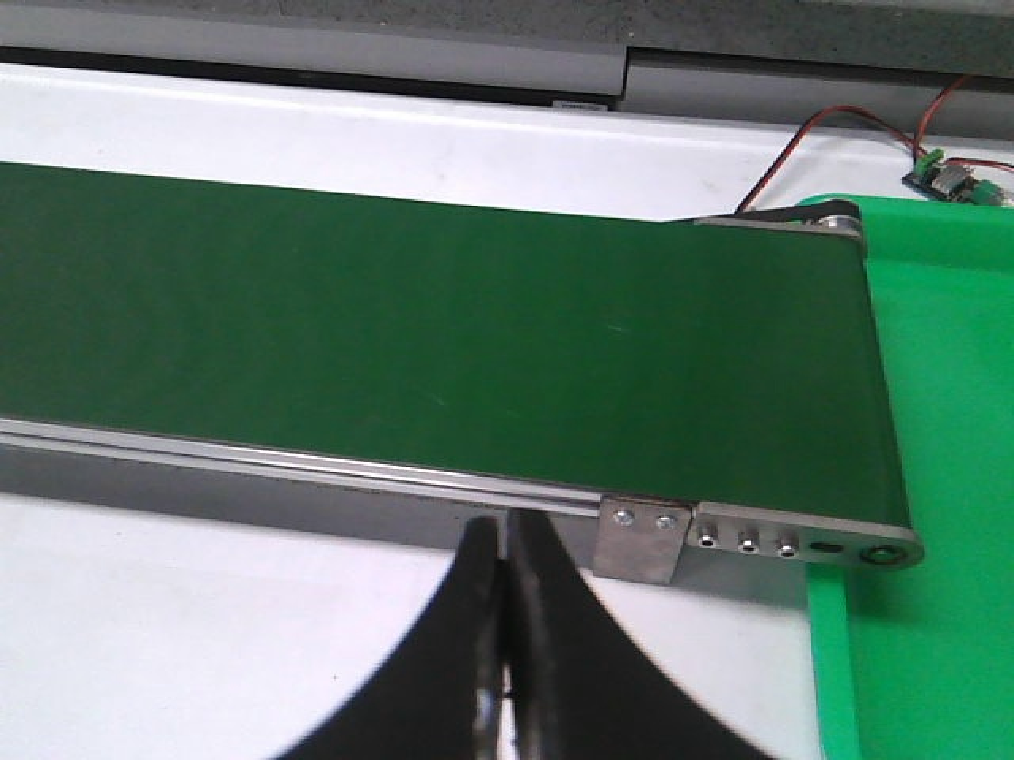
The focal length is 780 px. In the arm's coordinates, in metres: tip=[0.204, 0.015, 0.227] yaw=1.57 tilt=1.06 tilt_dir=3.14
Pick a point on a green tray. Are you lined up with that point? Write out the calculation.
Green tray: pixel (935, 475)
Going straight down, the gripper lands: below the picture
Error right in the picture ≈ 0.192 m
Error up in the picture ≈ 0.141 m
Picture right, in the arm's axes = (cos(yaw), sin(yaw)) = (cos(1.57), sin(1.57)) = (0.001, 1.000)
Picture up, in the arm's axes = (-sin(yaw), cos(yaw)) = (-1.000, 0.001)
Move = error right × picture right + error up × picture up = 0.192 × (0.001, 1.000) + 0.141 × (-1.000, 0.001) = (-0.141, 0.192) m
New position = tip + move = (0.204, 0.015) + (-0.141, 0.192) = (0.063, 0.207) m
Distance to move = √((-0.141)² + 0.192²) = 0.238 m
Lined up (within 0.02 m)? 0.238 ≥ 0.02, so no
